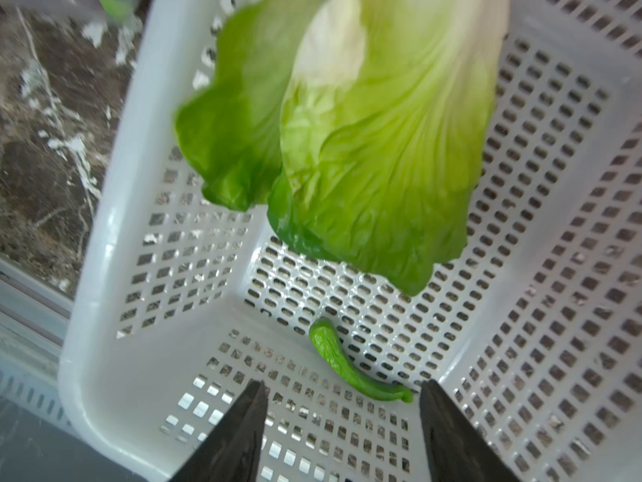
The z-distance from the camera to the spot at [62, 274] is 26 cm.
The z-distance from the camera to the spot at [154, 378] is 17 cm.
The z-distance from the camera to the spot at [316, 456] is 17 cm.
The z-distance from the camera to the spot at [370, 342] is 22 cm.
The z-distance from the camera to the spot at [76, 225] is 25 cm.
The z-distance from the camera to the spot at [433, 150] is 11 cm.
The distance from the camera to the spot at [200, 34] is 11 cm.
Measured in 3D, the distance from the spot at [62, 274] to the spot at [316, 456] is 26 cm.
